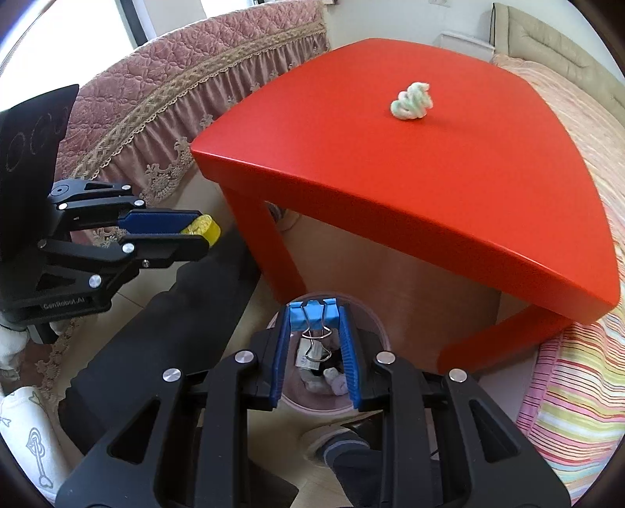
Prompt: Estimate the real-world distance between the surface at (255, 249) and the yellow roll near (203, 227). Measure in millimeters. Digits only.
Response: 301

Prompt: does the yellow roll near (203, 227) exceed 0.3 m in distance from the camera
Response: no

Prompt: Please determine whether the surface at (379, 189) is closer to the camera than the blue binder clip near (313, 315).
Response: no

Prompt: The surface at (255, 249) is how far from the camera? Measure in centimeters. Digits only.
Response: 43.5

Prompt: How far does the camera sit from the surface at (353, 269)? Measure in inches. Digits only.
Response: 25.6

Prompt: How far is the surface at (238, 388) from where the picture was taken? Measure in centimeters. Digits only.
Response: 6.3

